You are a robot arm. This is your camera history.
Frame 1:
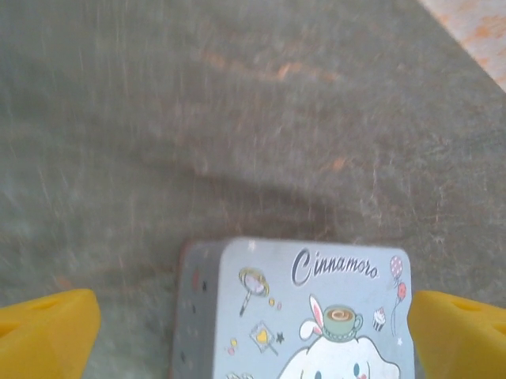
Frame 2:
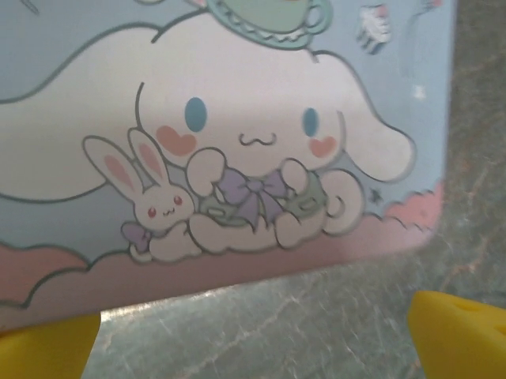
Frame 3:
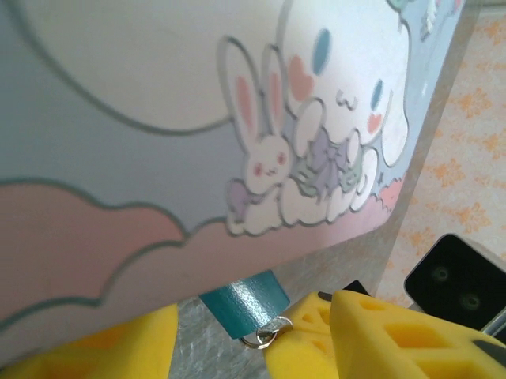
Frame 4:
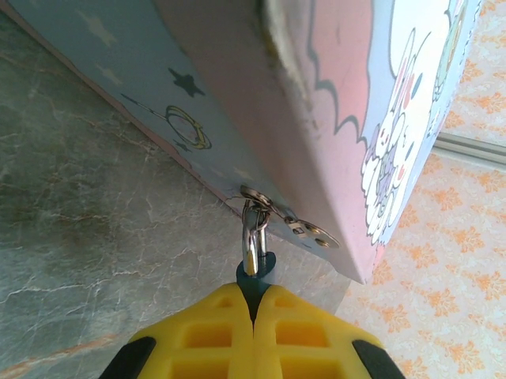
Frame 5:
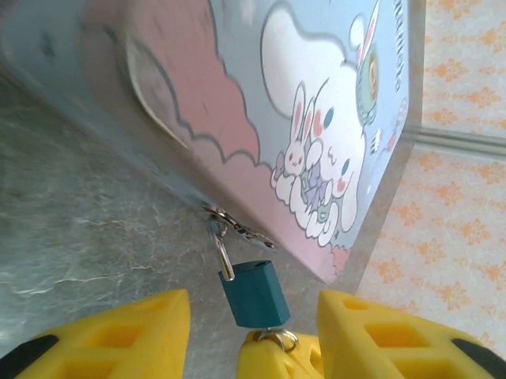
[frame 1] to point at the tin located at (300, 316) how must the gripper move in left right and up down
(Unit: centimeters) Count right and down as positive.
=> [+2.9, +8.0]
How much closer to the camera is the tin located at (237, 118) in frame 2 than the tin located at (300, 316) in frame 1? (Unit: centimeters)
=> 11.0
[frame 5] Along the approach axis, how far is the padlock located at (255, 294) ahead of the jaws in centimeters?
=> 2.2
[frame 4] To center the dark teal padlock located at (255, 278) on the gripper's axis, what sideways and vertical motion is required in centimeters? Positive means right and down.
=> [+0.1, -0.8]
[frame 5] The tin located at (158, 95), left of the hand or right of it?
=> left
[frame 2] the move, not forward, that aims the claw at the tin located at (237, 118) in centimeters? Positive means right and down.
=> [-0.4, -5.4]
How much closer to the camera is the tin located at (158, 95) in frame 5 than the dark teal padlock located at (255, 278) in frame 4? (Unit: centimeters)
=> 3.9
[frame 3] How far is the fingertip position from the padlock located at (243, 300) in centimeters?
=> 0.4
